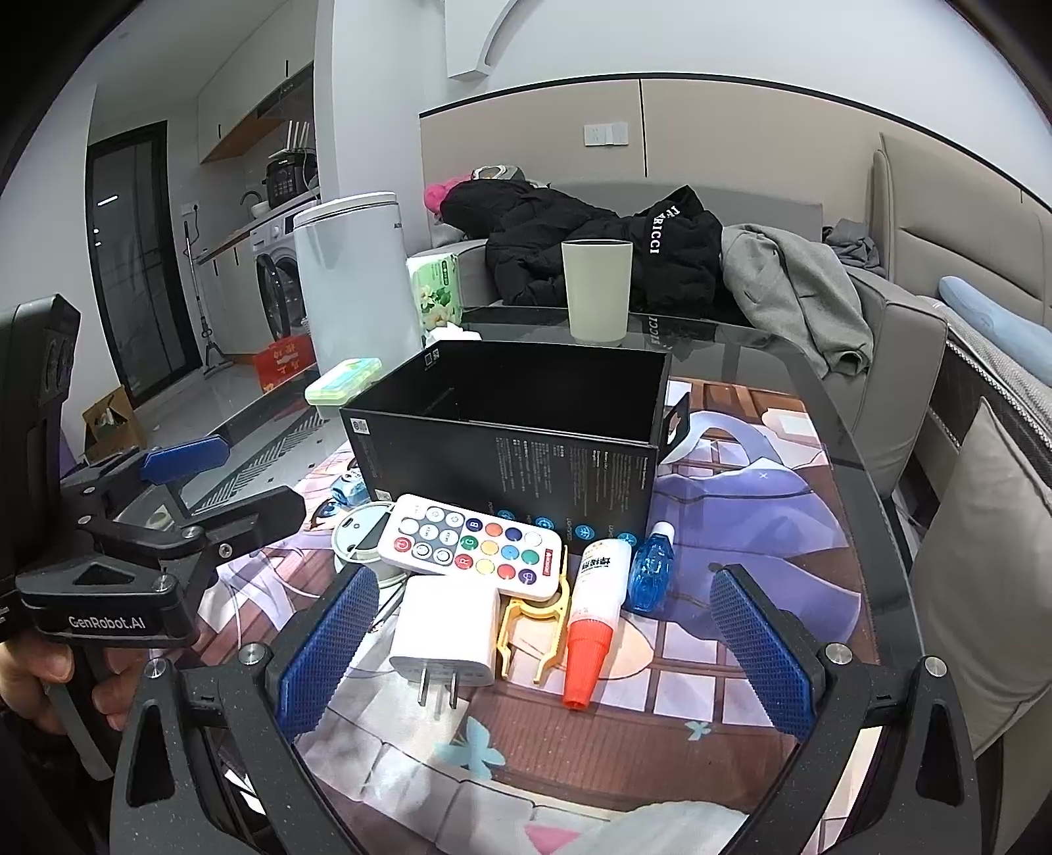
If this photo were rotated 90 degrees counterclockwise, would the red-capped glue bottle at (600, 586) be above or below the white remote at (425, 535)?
above
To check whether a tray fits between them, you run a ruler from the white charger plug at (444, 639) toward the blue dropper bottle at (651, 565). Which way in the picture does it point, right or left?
right
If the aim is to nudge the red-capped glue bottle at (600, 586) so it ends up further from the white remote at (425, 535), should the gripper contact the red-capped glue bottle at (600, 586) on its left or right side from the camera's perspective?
left
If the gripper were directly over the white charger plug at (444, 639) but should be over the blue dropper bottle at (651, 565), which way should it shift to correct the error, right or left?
right
